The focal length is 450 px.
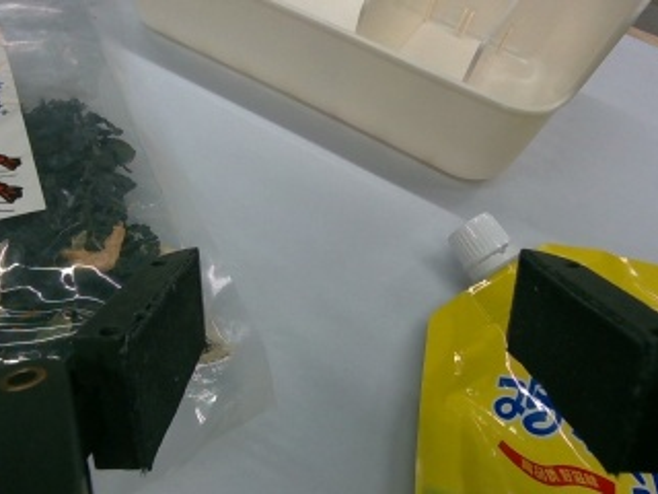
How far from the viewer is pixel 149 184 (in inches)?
7.04

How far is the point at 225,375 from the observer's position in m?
0.141

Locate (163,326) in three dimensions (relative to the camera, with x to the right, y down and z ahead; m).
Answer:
(-0.028, 0.014, 0.075)

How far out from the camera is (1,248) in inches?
5.93

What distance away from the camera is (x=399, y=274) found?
17.4 centimetres

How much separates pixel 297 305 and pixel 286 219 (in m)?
0.039

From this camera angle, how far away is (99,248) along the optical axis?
0.157 meters

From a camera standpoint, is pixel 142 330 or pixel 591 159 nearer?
pixel 142 330

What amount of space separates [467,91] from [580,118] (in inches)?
5.15

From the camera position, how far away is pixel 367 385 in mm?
147

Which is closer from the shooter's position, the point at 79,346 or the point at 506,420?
the point at 79,346

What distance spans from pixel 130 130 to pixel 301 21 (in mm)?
87

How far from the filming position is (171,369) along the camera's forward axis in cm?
7.8

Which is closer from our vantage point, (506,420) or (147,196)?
(506,420)

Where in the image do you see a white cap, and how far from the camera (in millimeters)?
(480, 245), 164 millimeters

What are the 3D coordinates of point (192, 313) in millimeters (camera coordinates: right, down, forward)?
(-28, 14, 90)

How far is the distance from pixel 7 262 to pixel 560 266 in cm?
16.6

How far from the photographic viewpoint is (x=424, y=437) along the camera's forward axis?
13.1 cm
